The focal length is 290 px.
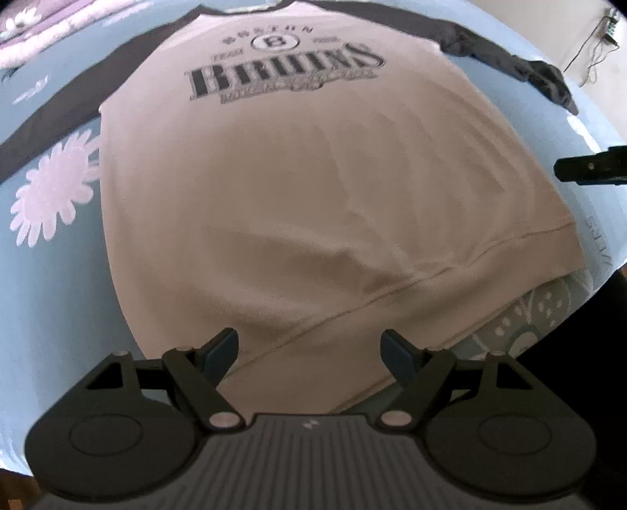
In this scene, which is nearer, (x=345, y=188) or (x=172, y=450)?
(x=172, y=450)

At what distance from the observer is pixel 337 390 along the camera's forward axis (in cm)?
16.0

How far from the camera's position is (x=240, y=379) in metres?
0.158

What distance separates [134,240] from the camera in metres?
0.181

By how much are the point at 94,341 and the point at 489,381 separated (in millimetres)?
228

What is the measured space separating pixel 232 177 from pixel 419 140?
0.554 ft

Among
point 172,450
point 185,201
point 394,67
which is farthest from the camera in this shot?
point 394,67

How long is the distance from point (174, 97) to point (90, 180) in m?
0.119

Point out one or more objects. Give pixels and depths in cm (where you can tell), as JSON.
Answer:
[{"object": "beige long-sleeved shirt", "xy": [297, 195], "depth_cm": 20.5}, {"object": "blue bed sheet", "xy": [51, 274]}]

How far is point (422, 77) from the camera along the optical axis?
0.279 m

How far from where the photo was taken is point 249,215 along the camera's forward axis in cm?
19.6

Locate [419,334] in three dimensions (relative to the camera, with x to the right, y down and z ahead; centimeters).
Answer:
(7.0, 4.5, 17.4)

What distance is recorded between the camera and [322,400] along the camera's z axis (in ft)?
0.515

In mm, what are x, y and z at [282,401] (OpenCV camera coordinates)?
(-16, 79, 156)

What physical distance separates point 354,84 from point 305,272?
0.216 metres

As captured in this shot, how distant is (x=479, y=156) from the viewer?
9.34 inches

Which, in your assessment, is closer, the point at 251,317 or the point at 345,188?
the point at 251,317

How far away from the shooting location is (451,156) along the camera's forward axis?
0.233 m
